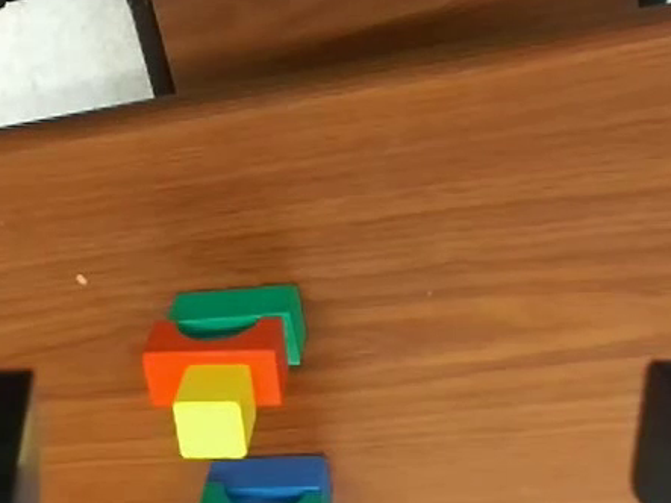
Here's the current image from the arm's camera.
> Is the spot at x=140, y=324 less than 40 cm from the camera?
No
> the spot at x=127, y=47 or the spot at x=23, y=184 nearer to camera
The spot at x=23, y=184
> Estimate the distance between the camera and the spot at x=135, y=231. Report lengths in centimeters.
~52.6 cm
